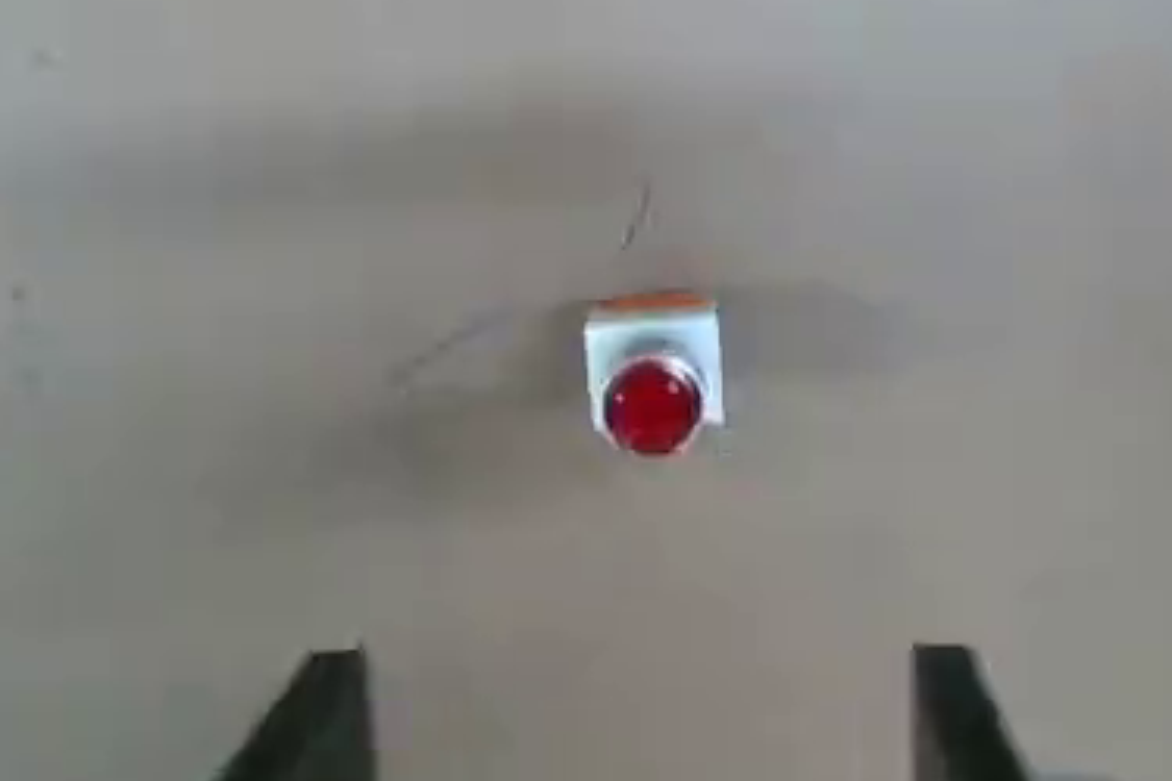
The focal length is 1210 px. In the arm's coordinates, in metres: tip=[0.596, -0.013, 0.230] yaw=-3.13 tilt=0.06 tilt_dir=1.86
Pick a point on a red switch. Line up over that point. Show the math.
Red switch: at (657, 404)
Spot straight below the gripper: (675, 363)
Offset right in the picture ≈ -0.005 m
Offset up in the picture ≈ -0.008 m
Picture right, in the arm's axes = (cos(yaw), sin(yaw)) = (cos(-3.13), sin(-3.13)) = (-1.000, -0.012)
Picture up, in the arm's axes = (-sin(yaw), cos(yaw)) = (0.012, -1.000)
Move = offset right × picture right + offset up × picture up = -0.005 × (-1.000, -0.012) + (-0.008) × (0.012, -1.000) = (0.005, 0.008) m
Target = tip + move = (0.596, -0.013) + (0.005, 0.008) = (0.601, -0.005) m
Distance to move = √(0.005² + 0.008²) = 0.009 m
Lined up before moving (within 0.02 m)? 0.009 < 0.02, so yes
